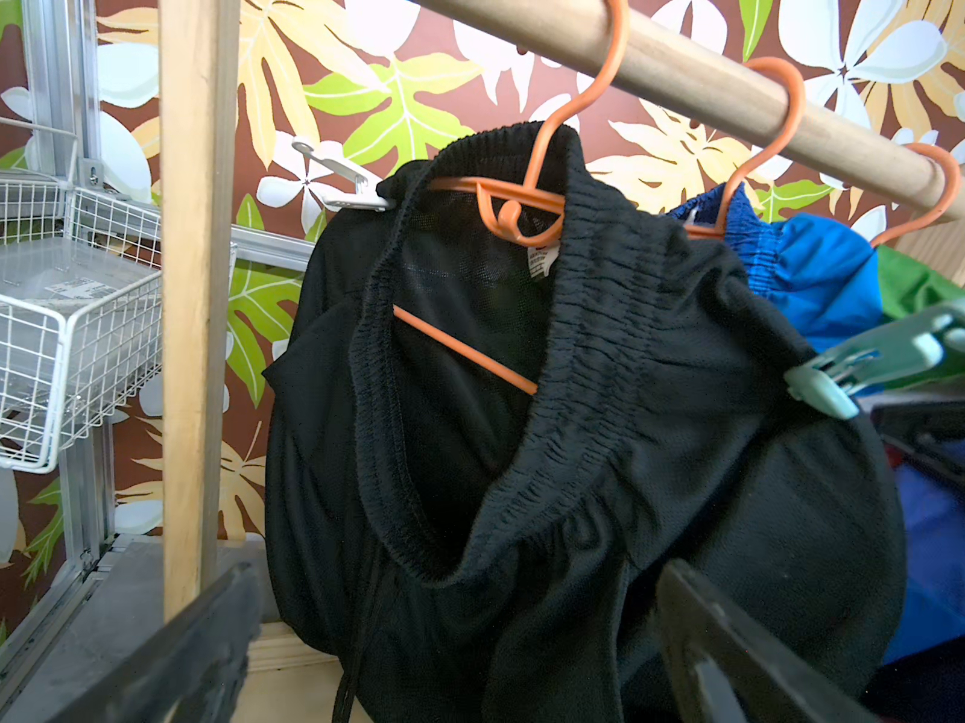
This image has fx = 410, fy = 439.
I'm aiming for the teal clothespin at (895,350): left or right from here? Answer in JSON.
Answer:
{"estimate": "right"}
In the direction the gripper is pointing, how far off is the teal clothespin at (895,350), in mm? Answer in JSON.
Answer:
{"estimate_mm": 44}
